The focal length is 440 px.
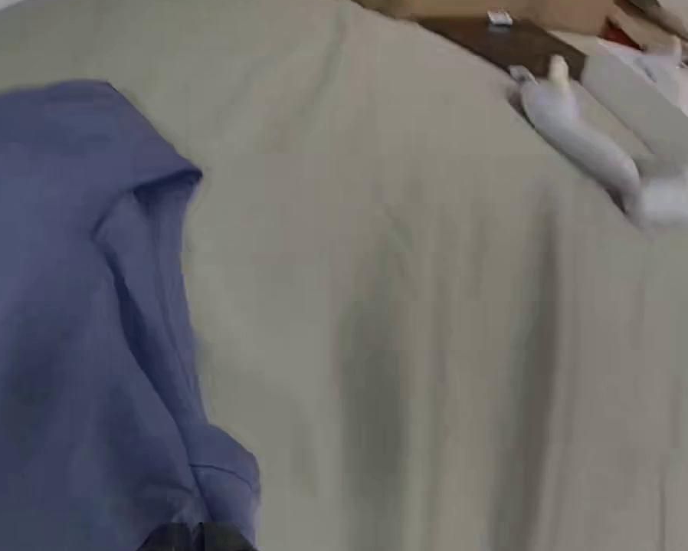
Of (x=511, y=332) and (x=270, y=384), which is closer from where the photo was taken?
(x=270, y=384)

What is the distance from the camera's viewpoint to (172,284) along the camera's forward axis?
20.3 centimetres

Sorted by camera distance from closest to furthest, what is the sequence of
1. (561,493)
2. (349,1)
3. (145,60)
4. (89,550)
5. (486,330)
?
(89,550) < (561,493) < (486,330) < (145,60) < (349,1)

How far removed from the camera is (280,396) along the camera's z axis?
0.182 meters

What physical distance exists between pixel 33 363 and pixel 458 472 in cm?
19.6

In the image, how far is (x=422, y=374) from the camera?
0.659 ft

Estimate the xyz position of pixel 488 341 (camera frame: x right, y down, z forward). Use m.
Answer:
(0.075, 0.030, 0.219)

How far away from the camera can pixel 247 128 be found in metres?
0.303

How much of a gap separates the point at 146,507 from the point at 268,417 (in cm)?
6.3

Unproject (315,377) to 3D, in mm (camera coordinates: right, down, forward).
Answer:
(-12, 45, 191)

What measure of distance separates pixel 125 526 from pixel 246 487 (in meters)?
0.050

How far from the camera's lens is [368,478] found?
0.167 metres

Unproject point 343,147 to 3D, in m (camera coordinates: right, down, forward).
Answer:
(0.003, -0.088, 0.302)

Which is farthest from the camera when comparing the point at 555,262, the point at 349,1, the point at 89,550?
the point at 349,1

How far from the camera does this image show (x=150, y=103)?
1.046 ft

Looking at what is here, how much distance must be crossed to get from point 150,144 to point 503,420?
0.263m

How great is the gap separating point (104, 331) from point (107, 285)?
1.06 inches

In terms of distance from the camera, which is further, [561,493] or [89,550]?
[561,493]

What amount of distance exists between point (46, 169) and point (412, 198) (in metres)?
0.232

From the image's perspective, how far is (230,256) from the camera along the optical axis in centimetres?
22.7

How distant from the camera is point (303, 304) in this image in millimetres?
214

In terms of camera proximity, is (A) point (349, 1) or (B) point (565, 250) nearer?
(B) point (565, 250)

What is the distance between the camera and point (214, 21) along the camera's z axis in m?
0.449
